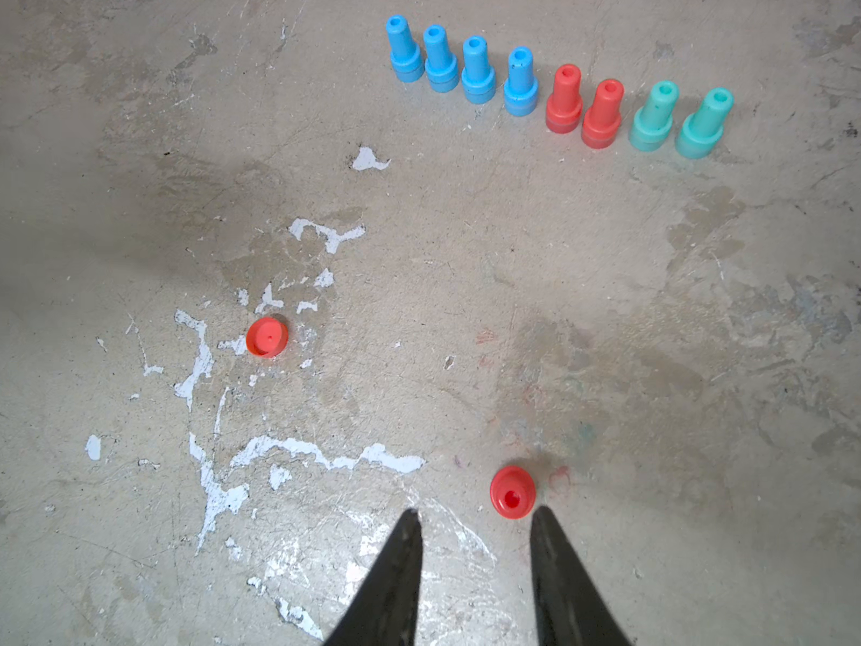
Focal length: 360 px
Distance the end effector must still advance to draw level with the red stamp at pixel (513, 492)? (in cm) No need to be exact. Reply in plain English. I'd say 7 cm.
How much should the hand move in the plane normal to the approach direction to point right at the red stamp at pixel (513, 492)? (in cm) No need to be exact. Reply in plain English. The gripper should go 2 cm to the right and 7 cm down.
